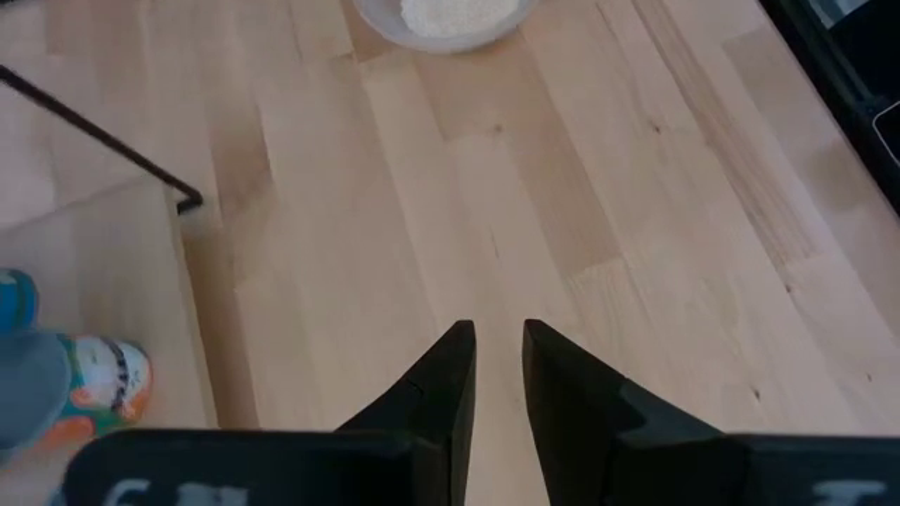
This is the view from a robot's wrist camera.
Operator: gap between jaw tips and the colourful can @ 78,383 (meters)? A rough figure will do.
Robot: 0.25
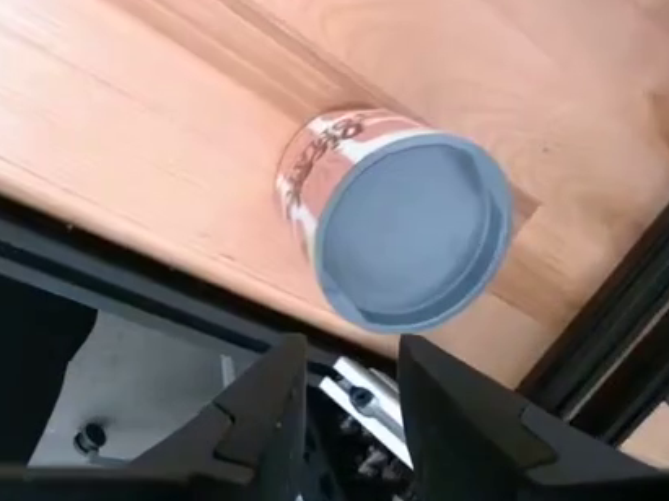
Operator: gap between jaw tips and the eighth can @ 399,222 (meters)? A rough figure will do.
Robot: 0.05
